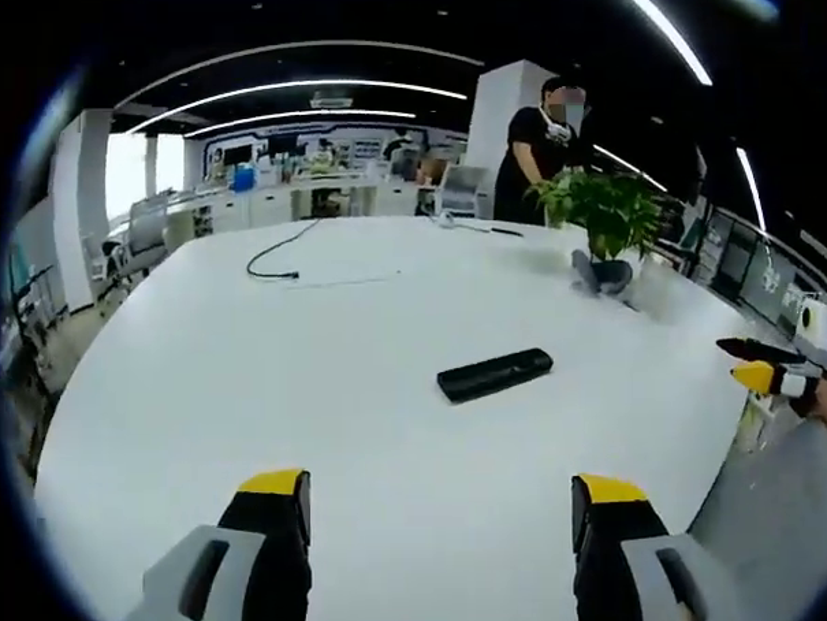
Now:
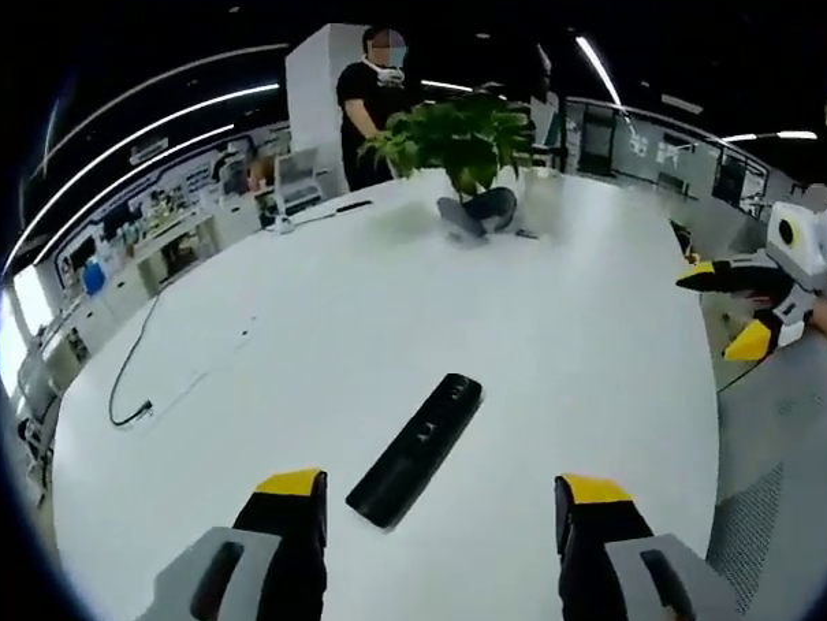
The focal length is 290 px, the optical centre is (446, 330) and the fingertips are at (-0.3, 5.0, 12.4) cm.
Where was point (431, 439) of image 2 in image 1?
[508, 375]
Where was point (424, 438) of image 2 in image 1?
[505, 370]
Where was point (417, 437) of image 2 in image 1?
[501, 367]
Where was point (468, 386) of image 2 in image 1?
[546, 360]
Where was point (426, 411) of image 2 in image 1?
[513, 358]
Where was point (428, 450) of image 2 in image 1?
[504, 377]
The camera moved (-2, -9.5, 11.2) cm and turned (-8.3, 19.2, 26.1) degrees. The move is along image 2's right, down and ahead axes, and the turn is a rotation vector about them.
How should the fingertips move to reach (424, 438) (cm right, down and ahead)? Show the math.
Same point in image 1: (505, 370)
Lens distortion: small
Without the rotation = (505, 370) rotated by (8.3, -19.2, -26.1) degrees = (412, 321)
Parallax in y = 321 - 438 = -117 px
Pixels from centre = 321 - 330 = -9 px
Depth = (focal length · move down - pixels from centre · move ahead) / parallax = (290 · (-9.5) - (-9) · 11.2) / (-117) = (-2755 - (-100.8)) / (-117) = -2654.2 / (-117) = 22.7 cm
Right of the camera ≈ -1.8 cm
Down from the camera ≈ 8.9 cm
From the fingertips = (right, down, depth) - fingertips = (-1.8, 8.9, 22.7) - (-0.3, 5.0, 12.4) = (-1.5, 3.9, 10.3) cm
Between the fingers? no
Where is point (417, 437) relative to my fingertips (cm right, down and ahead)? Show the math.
Same point in image 1: (501, 367)
Lens distortion: small
Without the rotation = (501, 367) rotated by (8.3, -19.2, -26.1) degrees = (407, 320)
Parallax in y = 320 - 437 = -117 px
Pixels from centre = 320 - 330 = -10 px
Depth = (focal length · move down - pixels from centre · move ahead) / parallax = (290 · (-9.5) - (-10) · 11.2) / (-117) = (-2755 - (-112)) / (-117) = -2643 / (-117) = 22.6 cm
Right of the camera ≈ -2.3 cm
Down from the camera ≈ 8.8 cm
From the fingertips = (right, down, depth) - fingertips = (-2.3, 8.8, 22.6) - (-0.3, 5.0, 12.4) = (-2.0, 3.8, 10.2) cm
Between the fingers? no
